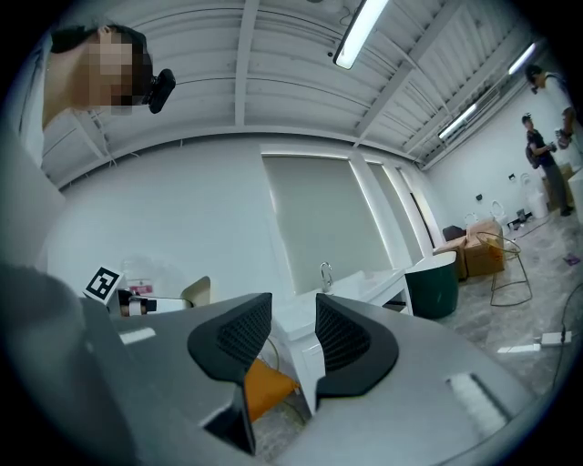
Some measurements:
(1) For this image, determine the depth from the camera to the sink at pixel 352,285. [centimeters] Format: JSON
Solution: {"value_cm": 114.6}
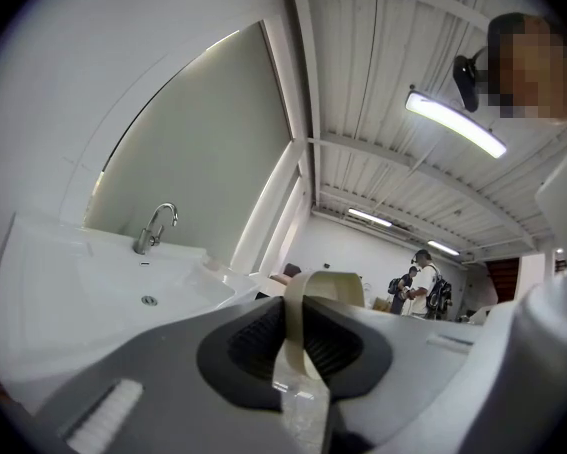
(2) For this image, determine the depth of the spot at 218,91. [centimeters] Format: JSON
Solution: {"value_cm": 73.1}
